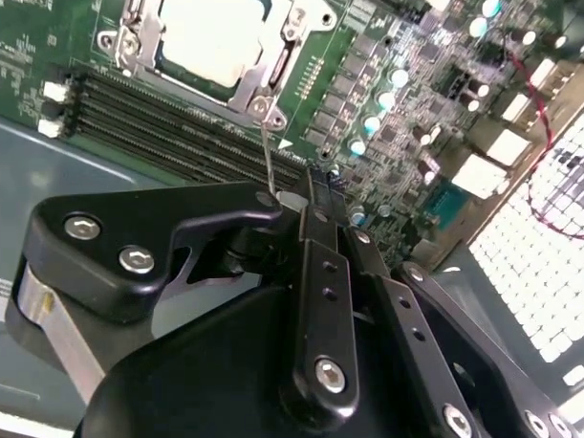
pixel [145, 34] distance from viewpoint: 18 centimetres
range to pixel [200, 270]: 10 centimetres
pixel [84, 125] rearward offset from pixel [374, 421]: 14 centimetres
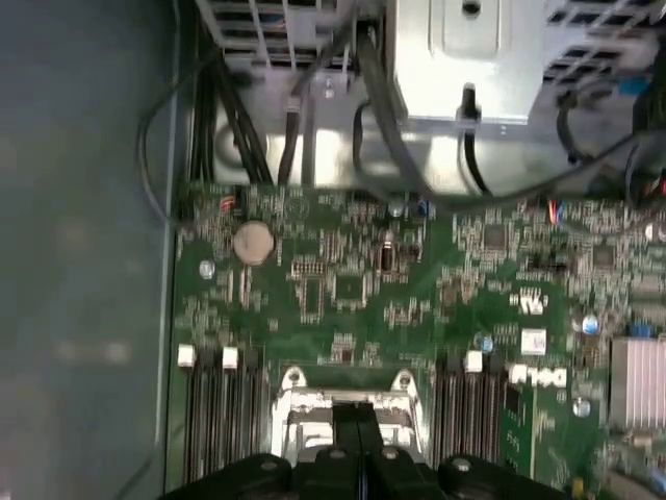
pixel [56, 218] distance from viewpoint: 12 centimetres
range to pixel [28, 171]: 10 centimetres
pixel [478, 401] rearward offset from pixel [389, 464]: 10 centimetres
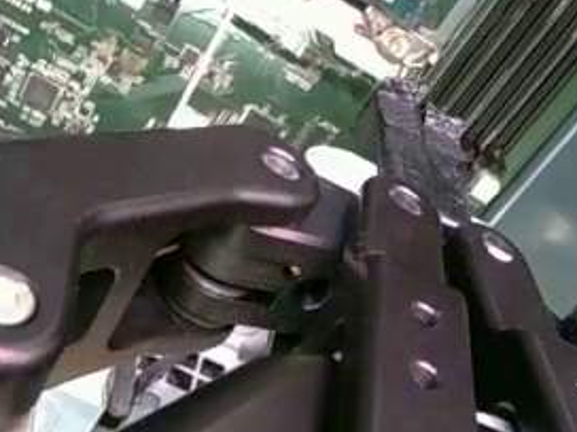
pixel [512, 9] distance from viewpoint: 27 centimetres
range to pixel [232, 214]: 10 centimetres
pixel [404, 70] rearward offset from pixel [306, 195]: 17 centimetres
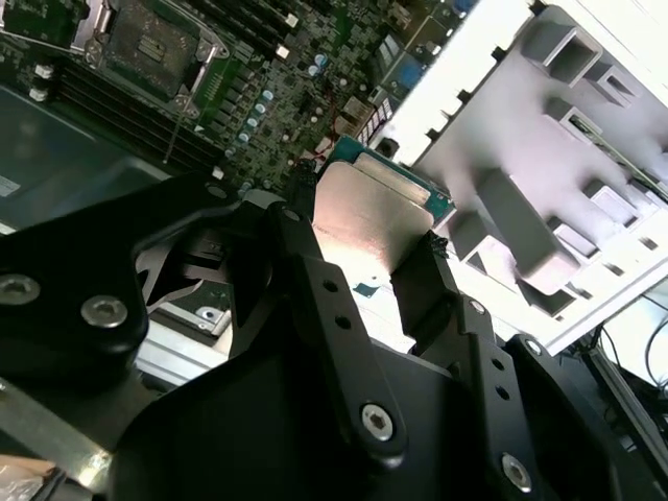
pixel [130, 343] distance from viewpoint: 6 centimetres
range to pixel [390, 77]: 22 centimetres
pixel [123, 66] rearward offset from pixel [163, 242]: 23 centimetres
